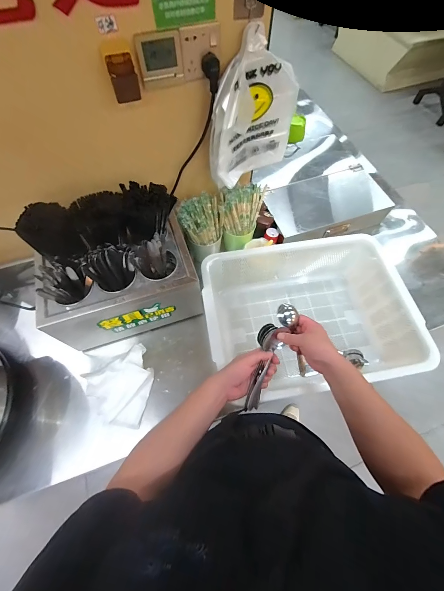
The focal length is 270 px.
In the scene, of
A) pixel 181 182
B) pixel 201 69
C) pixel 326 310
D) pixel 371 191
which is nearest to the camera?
pixel 201 69

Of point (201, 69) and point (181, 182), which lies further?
point (181, 182)

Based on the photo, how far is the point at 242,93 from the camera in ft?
1.98

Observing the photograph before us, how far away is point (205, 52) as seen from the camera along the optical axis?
55.9cm

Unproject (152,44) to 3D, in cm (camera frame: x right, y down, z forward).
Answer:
(-13.5, -48.8, 51.6)

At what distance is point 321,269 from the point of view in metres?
0.92

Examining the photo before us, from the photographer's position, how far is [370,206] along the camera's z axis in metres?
0.99

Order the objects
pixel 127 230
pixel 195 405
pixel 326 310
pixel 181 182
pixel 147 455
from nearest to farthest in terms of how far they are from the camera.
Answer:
pixel 147 455, pixel 195 405, pixel 127 230, pixel 181 182, pixel 326 310

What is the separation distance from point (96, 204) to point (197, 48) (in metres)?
0.40

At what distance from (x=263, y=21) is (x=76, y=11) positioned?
35.2 cm

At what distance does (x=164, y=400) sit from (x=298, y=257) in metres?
0.61

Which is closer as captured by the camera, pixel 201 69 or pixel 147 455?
pixel 147 455

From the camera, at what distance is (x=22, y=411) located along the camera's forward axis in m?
0.78

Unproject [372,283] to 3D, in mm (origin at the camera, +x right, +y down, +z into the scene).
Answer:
(476, -39, 836)

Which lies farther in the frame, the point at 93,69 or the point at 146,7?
the point at 93,69

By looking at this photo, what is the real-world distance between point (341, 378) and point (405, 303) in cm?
41.0

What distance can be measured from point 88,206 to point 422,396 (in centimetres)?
188.9

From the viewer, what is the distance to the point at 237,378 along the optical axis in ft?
1.73

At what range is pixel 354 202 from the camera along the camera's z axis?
40.59 inches

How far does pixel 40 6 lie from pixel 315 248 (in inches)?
31.96

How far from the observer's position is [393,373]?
2.102ft

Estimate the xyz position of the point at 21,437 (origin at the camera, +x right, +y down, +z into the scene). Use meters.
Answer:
(-0.587, 0.416, 0.775)

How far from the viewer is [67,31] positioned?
472 mm
